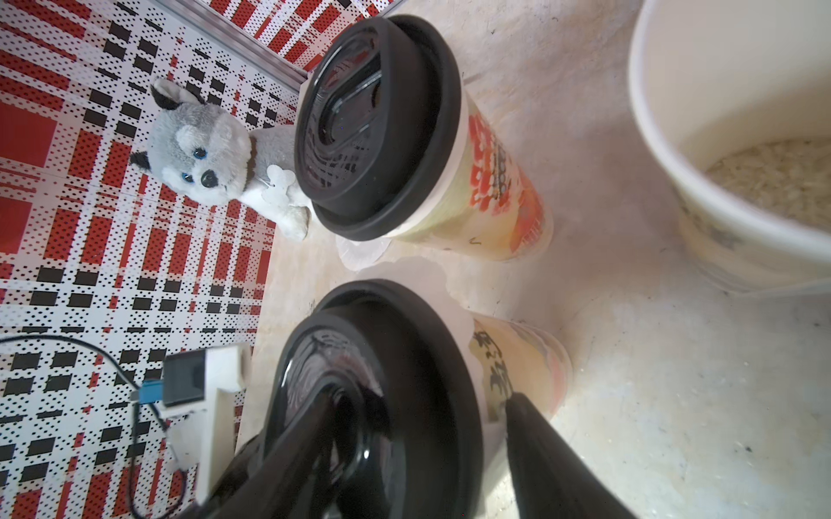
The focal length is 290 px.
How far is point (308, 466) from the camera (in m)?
0.073
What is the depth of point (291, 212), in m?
0.449
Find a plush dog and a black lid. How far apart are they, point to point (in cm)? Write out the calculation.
Plush dog: at (217, 163), depth: about 36.2 cm
Black lid: at (382, 105), depth: about 9.2 cm
Difference in the image plane: about 24.7 cm
Depth difference = 36.2 - 9.2 = 27.0 cm
Distance = sqrt(difference in the image plane^2 + depth difference^2) = sqrt(24.7^2 + 27.0^2) = 36.6 cm
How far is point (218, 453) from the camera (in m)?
0.192
